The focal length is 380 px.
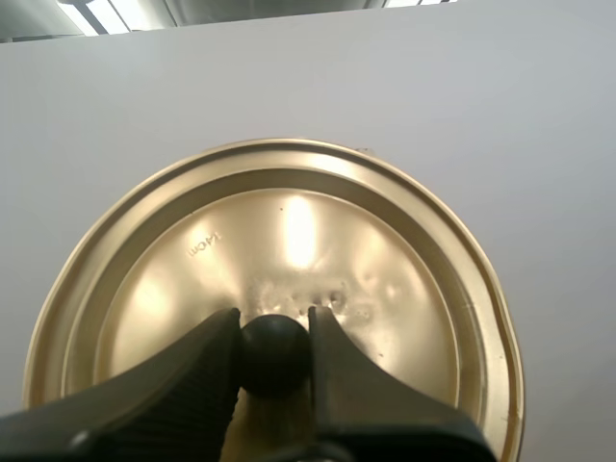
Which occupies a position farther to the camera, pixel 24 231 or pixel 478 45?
pixel 478 45

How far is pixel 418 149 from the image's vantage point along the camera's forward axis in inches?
16.63

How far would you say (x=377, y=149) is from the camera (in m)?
0.418

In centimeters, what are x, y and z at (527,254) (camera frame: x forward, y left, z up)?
(41.6, -23.8, -2.8)

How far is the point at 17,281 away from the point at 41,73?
0.749ft

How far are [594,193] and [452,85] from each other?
0.676 ft

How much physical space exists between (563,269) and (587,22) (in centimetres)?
31.6

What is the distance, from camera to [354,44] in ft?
1.438

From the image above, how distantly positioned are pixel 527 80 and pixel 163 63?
42.9 cm

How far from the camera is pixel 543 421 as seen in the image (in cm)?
41.6

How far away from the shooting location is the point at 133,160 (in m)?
0.404

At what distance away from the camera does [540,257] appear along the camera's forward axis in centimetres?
41.7

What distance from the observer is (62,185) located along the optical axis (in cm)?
39.6

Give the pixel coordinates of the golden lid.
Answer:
(288, 231)

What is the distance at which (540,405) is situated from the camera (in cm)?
41.5

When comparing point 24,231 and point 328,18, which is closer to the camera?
point 24,231

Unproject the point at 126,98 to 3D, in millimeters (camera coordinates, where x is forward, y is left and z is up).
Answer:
(413, 209, 146)
